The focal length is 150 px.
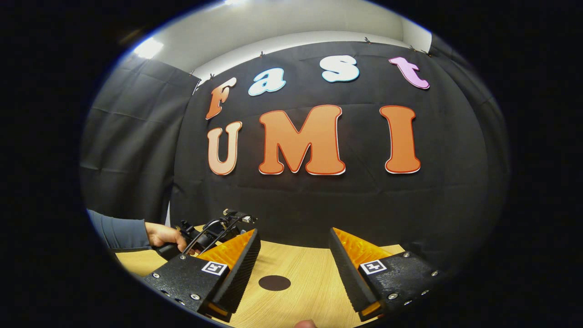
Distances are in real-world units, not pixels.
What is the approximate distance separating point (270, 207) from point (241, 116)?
54.4 cm

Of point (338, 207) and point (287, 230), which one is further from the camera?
point (287, 230)

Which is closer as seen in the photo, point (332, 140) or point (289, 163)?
point (332, 140)

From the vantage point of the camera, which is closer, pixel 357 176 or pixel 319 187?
pixel 357 176

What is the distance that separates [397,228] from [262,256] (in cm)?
56.0

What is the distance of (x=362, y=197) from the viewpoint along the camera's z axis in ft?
1.568

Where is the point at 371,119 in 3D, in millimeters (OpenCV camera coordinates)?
(293, -207, 462)

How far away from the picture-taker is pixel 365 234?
47.5 cm

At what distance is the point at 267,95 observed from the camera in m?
0.651

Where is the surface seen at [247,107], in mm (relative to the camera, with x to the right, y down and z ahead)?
(-243, -362, 689)

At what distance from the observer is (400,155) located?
1.379 ft

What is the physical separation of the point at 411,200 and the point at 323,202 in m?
0.352

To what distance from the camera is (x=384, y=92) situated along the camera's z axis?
0.436 meters

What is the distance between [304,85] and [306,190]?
0.529 meters

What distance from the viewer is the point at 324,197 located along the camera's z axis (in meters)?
0.532

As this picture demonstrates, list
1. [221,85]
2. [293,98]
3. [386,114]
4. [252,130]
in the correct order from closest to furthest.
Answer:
[386,114]
[293,98]
[252,130]
[221,85]

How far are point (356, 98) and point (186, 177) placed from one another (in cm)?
110.8

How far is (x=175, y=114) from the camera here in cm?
77.5

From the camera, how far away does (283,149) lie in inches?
22.98

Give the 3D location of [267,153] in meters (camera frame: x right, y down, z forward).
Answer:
(-0.110, -0.071, 0.614)

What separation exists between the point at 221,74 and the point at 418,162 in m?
1.460

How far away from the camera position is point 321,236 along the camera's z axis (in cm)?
54.2

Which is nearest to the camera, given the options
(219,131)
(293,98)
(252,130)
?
(293,98)
